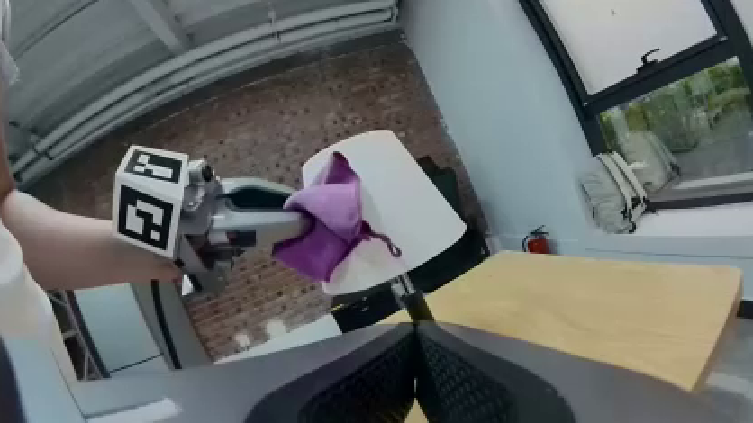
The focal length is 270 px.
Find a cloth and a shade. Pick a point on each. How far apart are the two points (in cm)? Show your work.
Cloth: at (321, 233), depth: about 28.5 cm
Shade: at (400, 202), depth: about 30.8 cm
Difference across the image: about 9.1 cm
Depth difference = 30.8 - 28.5 = 2.3 cm
Distance = sqrt(difference across the image^2 + depth difference^2) = sqrt(9.1^2 + 2.3^2) = 9.4 cm
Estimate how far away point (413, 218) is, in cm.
30.4
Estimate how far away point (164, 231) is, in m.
0.19
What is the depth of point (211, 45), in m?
1.60
